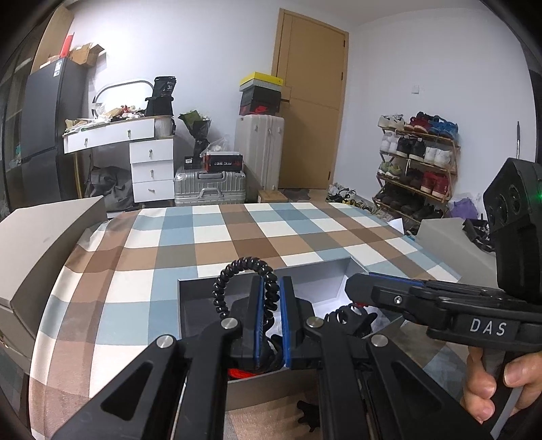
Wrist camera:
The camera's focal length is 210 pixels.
<question>If you measured straight from the white dresser near (148, 162) to the grey open box near (325, 270) with a ruler, what would you get (cm)? Number only.</question>
<answer>150.2</answer>
<question>If you measured straight from the door near (312, 101) to point (330, 270) with a ruler, what would you get (cm)? Number only.</question>
<answer>224.0</answer>
<question>If you measured straight from point (295, 287) to point (341, 136) with a ruler, what would you get (cm)? Number only.</question>
<answer>240.7</answer>
<question>If you measured straight from point (211, 255) to point (214, 101) with a ruler, what would you get (cm)? Number only.</question>
<answer>178.4</answer>
<question>If you measured straight from point (420, 258) to point (136, 209) with a ruler, what would you get (cm)? Number only.</question>
<answer>172.7</answer>
<question>which one closer to camera, the grey open box near (325, 270) or the door near (312, 101)?</question>
<answer>grey open box</answer>
<question>The white dresser near (148, 162) is it farther from camera than point (295, 287)? (Y/N)</question>
<answer>Y</answer>
<question>is point (341, 136) nearer to camera compared to point (214, 101)
(Y/N)</question>
<answer>N</answer>
